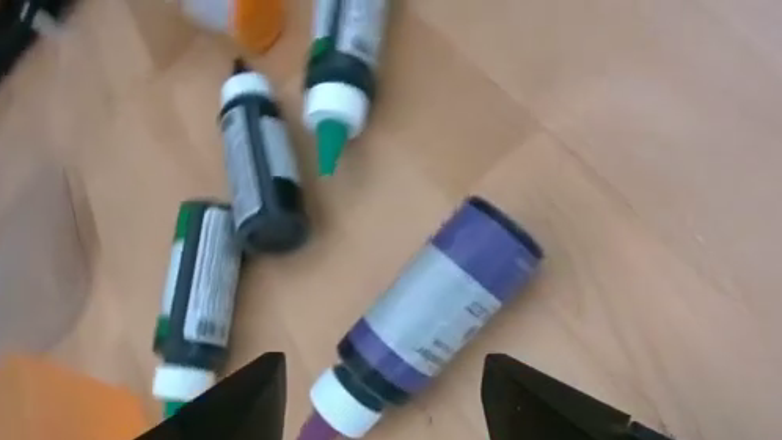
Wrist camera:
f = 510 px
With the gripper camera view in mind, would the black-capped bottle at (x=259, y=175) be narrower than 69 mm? Yep.
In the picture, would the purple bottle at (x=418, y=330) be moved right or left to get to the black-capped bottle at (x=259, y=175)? Left.
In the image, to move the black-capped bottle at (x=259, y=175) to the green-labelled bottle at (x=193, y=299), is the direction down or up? Down.
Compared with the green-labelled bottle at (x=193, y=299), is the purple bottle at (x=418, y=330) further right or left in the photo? Right.
